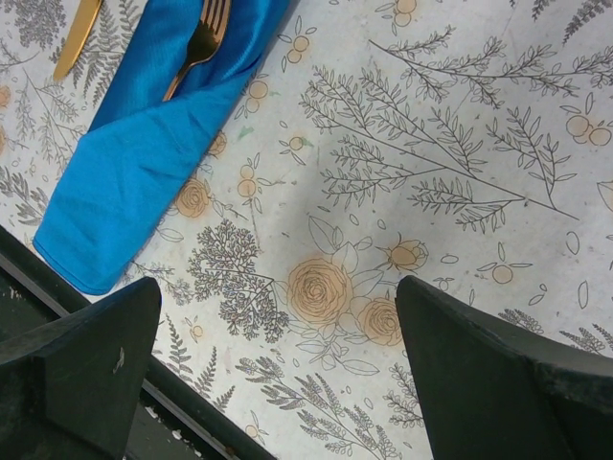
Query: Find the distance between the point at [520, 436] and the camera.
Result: Approximately 7.5 cm.
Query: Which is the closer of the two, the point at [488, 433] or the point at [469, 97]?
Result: The point at [488, 433] sits closer.
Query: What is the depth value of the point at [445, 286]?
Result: Approximately 22.2 cm.
